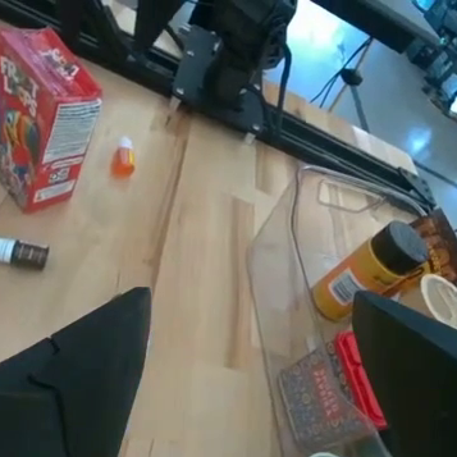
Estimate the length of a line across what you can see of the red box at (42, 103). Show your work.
Actual size: about 13.7 cm
Edge pixels: (31, 212), (51, 30)
Size in the image = sqrt((51 - 31)^2 + (212 - 30)^2) = 183 px
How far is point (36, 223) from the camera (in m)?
0.337
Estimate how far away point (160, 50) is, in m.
0.553
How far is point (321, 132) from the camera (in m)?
0.637
